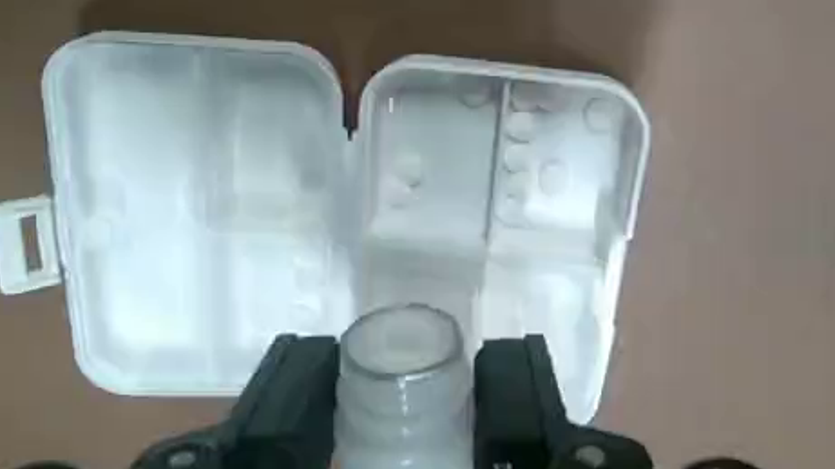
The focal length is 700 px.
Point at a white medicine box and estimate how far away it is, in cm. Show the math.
Pixel: (218, 221)
Edges: (1, 204), (626, 247)
Apparent size = sqrt((626 - 1)**2 + (247 - 204)**2) = 626 px
Physical size ~ 16.0 cm
Depth = focal length * physical size / apparent size = 700 * 16.0 / 626 = 17.9 cm
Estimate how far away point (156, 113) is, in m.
0.18
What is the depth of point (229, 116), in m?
0.18
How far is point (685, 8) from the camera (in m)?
0.18
